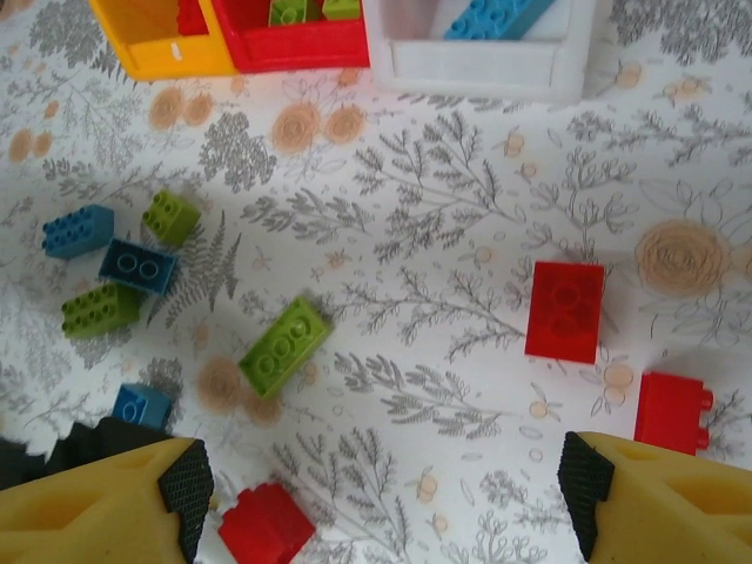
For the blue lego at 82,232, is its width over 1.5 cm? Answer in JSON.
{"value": true}
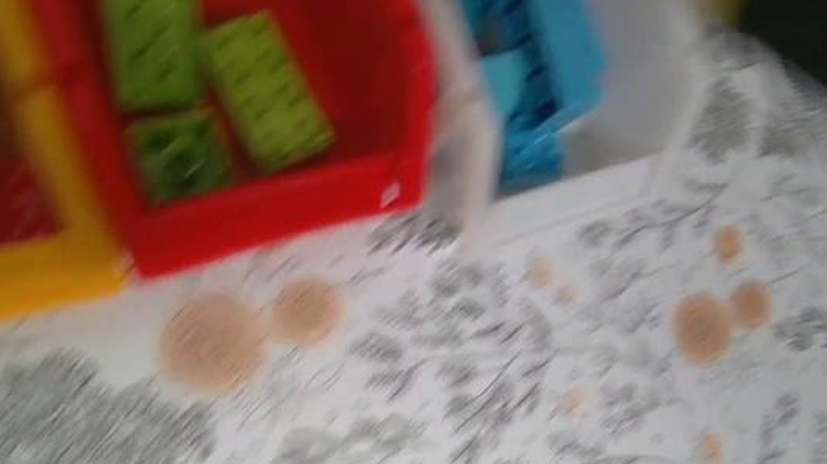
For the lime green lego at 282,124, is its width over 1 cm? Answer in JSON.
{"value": true}
